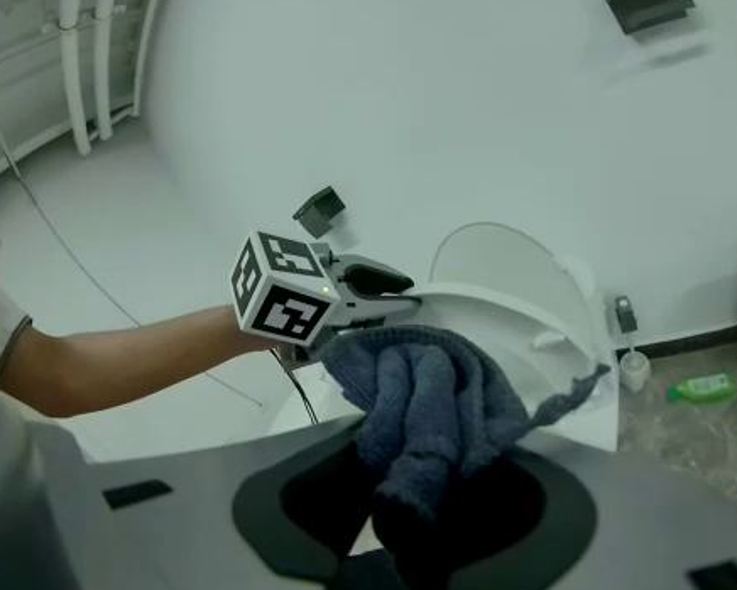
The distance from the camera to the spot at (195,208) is 163.3 cm.
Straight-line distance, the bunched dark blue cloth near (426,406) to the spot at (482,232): 42.2 cm.
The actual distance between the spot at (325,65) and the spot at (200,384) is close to 176.1 cm.
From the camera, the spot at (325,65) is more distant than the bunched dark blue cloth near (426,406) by 54.3 cm.
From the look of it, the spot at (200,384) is 147.5 cm from the camera.
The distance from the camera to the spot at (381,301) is 27.8 cm.
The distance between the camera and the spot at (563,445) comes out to 6.2 cm.
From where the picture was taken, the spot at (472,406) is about 8.4 cm away.
